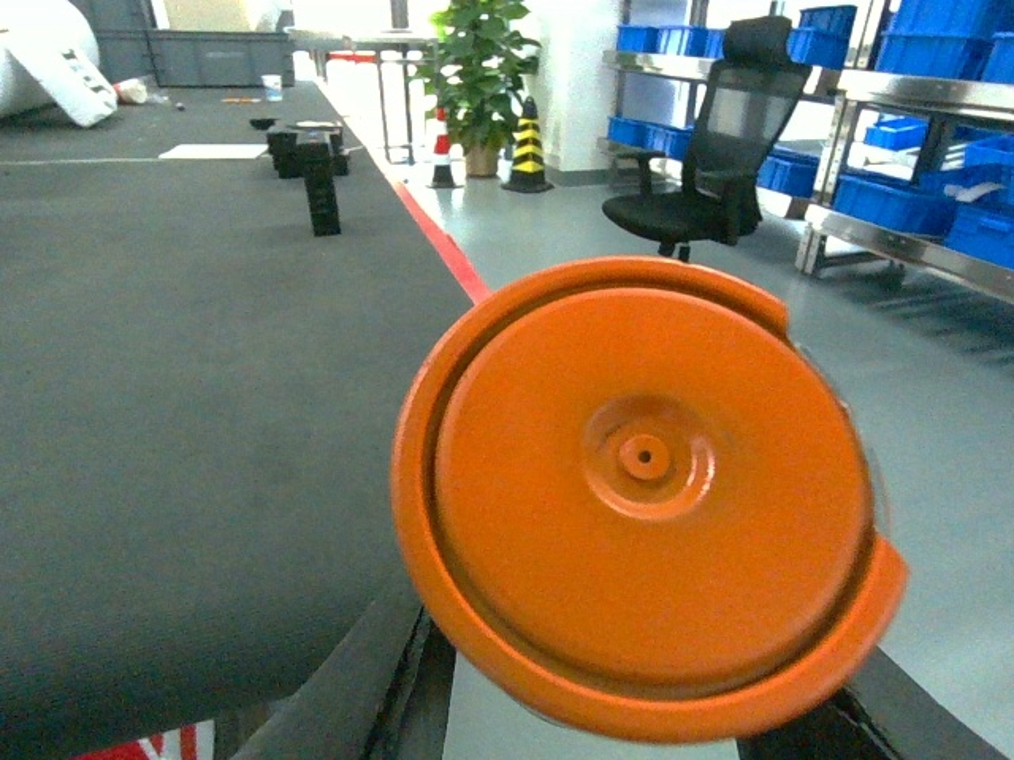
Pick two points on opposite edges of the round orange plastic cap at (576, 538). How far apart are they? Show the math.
True size ≈ 4.7 cm
Endpoints: (431, 611), (842, 406)
Apparent size = √((842 - 431)² + (611 - 406)²) = 459 px
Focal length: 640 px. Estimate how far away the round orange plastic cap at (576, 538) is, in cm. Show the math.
Depth = focal length · true size / apparent size = 640 · 4.7 / 459 = 6.6 cm
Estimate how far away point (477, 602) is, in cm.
6.5
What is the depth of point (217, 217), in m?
1.018
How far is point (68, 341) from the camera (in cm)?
63.5
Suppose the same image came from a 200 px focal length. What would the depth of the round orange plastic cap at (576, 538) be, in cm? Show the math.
Depth = focal length · true size / apparent size = 200 · 4.7 / 459 = 2.0 cm
